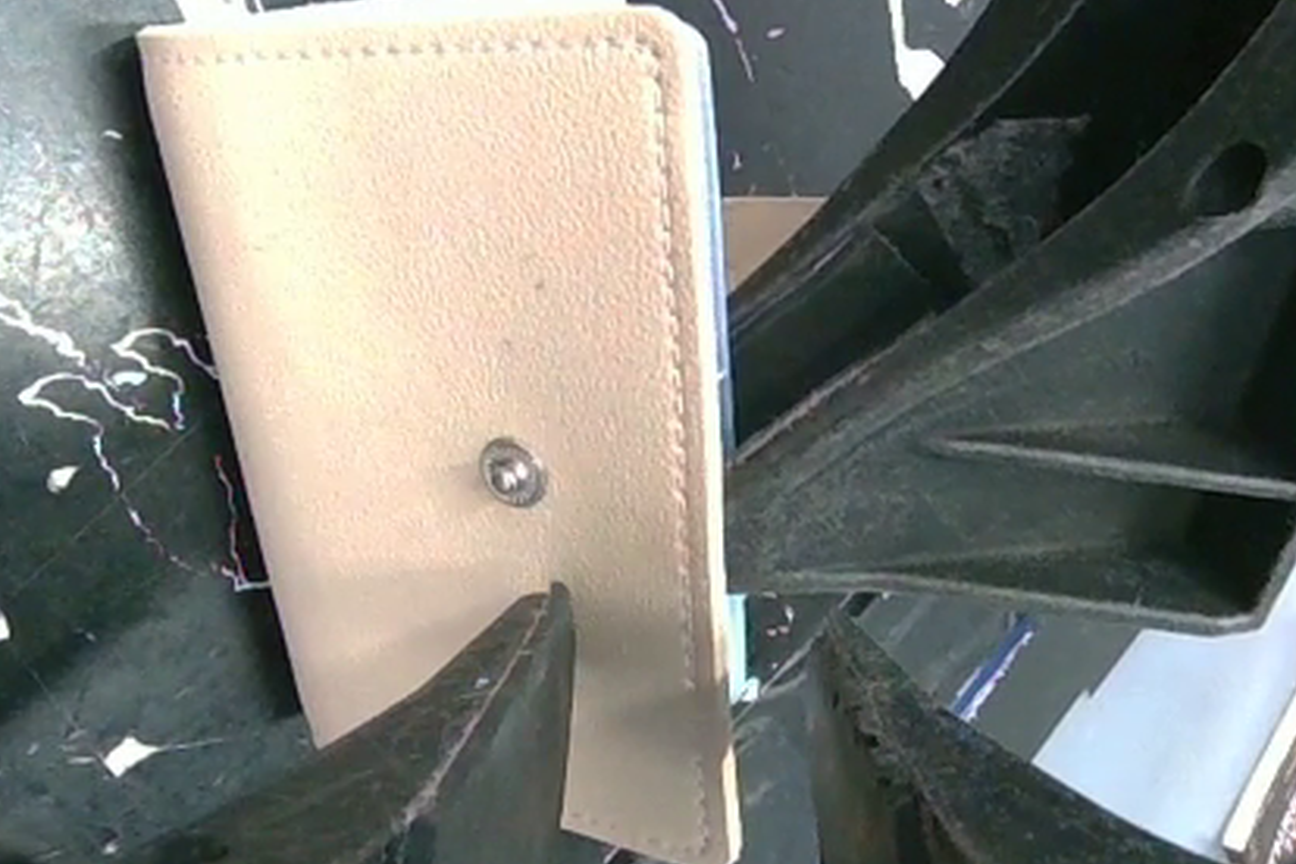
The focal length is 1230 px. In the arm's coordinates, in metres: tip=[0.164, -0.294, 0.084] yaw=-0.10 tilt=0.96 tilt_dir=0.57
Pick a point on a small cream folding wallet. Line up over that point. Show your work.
Small cream folding wallet: pixel (449, 192)
Where the gripper would land: (685, 630)
Error right in the image ~ -0.016 m
Error up in the image ~ 0.052 m
Image right, in the arm's axes = (cos(yaw), sin(yaw)) = (cos(-0.10), sin(-0.10)) = (0.995, -0.100)
Image up, in the arm's axes = (-sin(yaw), cos(yaw)) = (0.100, 0.995)
Move = error right * image right + error up * image up = -0.016 * (0.995, -0.100) + 0.052 * (0.100, 0.995) = (-0.011, 0.053) m
New position = tip + move = (0.164, -0.294) + (-0.011, 0.053) = (0.153, -0.241) m
Distance to move = sqrt((-0.011)**2 + 0.053**2) = 0.054 m
Lined up before moving (within 0.02 m)? 0.054 >= 0.02, so no
